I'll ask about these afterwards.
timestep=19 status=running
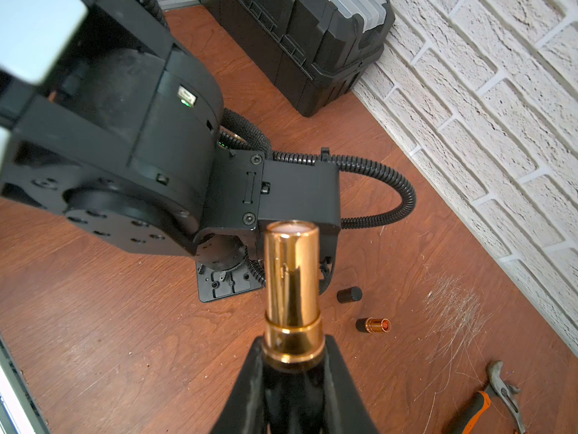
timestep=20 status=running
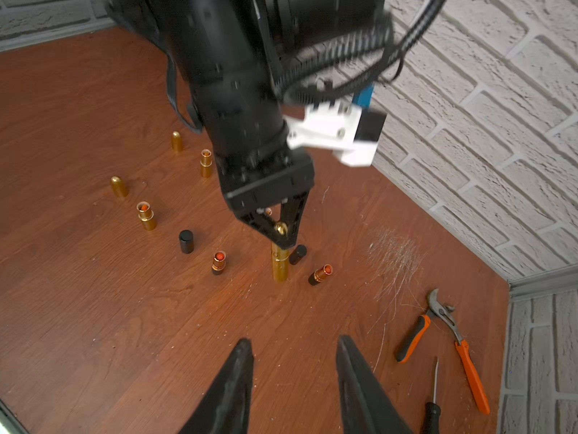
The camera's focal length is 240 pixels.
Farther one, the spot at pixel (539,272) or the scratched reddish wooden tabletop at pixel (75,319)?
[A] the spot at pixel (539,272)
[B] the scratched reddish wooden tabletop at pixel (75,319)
A

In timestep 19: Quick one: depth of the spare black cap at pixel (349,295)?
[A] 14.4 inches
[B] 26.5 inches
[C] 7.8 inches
A

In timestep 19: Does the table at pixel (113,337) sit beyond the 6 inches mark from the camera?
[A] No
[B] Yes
B

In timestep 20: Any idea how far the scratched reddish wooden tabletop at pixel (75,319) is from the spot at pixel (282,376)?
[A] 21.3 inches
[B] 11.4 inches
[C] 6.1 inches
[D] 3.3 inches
B

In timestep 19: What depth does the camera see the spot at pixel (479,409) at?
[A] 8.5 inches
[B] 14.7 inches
B

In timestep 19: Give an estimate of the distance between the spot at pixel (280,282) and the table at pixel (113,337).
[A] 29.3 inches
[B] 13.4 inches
B

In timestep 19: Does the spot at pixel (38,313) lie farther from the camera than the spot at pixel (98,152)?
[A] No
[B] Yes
B

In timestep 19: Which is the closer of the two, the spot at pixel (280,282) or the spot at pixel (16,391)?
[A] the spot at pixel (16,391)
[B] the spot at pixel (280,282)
B

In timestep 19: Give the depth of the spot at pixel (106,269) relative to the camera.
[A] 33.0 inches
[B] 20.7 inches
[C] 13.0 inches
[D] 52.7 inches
C

